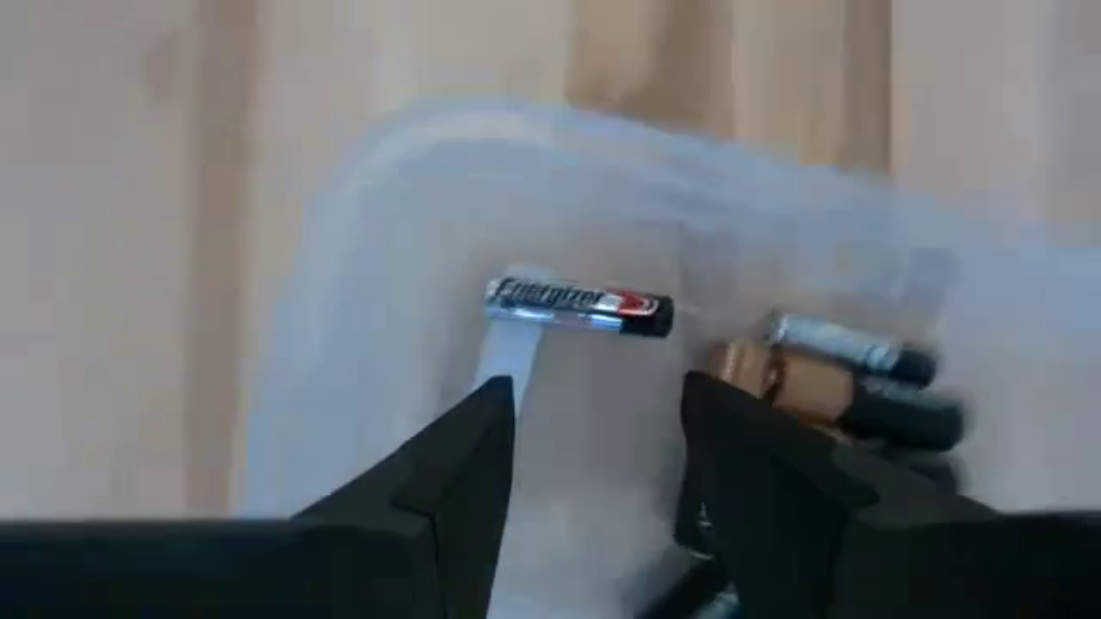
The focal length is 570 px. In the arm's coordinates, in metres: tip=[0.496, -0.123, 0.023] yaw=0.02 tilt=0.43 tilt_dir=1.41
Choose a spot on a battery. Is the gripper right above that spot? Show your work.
Battery: pixel (577, 305)
Going straight down, the gripper lands at: (583, 393)
Offset right in the image ~ -0.003 m
Offset up in the image ~ 0.021 m
Image right, in the arm's axes = (cos(yaw), sin(yaw)) = (cos(0.02), sin(0.02)) = (1.000, 0.020)
Image up, in the arm's axes = (-sin(yaw), cos(yaw)) = (-0.020, 1.000)
Move = offset right * image right + offset up * image up = -0.003 * (1.000, 0.020) + 0.021 * (-0.020, 1.000) = (-0.003, 0.021) m
Goal = tip + move = (0.496, -0.123) + (-0.003, 0.021) = (0.493, -0.102) m
Distance to move = sqrt((-0.003)**2 + 0.021**2) = 0.021 m
Lined up (within 0.02 m)? 0.021 >= 0.02, so no
